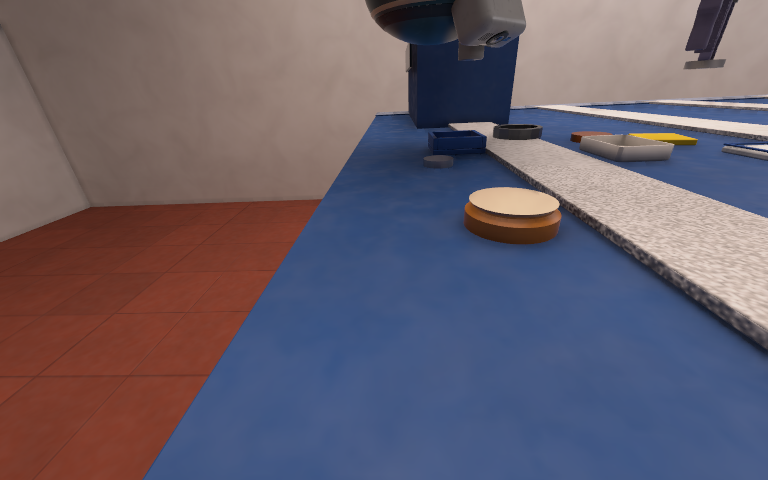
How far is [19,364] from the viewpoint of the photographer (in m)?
1.335

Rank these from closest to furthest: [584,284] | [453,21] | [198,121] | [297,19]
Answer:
[584,284] < [453,21] < [297,19] < [198,121]

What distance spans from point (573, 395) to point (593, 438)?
22 mm

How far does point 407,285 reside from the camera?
0.251 meters

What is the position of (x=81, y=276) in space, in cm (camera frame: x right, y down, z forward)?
(-196.6, 23.7, 199.2)

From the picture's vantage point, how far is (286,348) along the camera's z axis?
19.5cm

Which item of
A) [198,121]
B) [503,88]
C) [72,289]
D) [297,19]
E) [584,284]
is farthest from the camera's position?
[198,121]

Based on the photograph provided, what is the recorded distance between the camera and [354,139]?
2932 millimetres

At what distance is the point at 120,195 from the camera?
3.254 metres

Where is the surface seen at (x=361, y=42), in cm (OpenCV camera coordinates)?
(-19.0, -166.4, 258.2)

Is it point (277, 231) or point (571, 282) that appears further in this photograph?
point (277, 231)

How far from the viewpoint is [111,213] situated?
3095 mm

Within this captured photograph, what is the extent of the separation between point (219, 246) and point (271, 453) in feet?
8.092

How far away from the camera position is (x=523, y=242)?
0.305 metres

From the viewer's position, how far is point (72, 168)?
3138mm

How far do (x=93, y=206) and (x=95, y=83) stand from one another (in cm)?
129.9

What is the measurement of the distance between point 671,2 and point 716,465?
144.78 inches

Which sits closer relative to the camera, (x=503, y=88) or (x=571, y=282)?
(x=571, y=282)

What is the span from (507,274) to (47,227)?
410.2cm

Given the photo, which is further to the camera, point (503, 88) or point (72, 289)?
point (72, 289)

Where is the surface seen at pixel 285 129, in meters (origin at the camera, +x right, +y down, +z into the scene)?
(-0.935, -1.049, 2.910)

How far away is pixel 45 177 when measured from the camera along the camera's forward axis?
9.513ft

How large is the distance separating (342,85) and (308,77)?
305mm
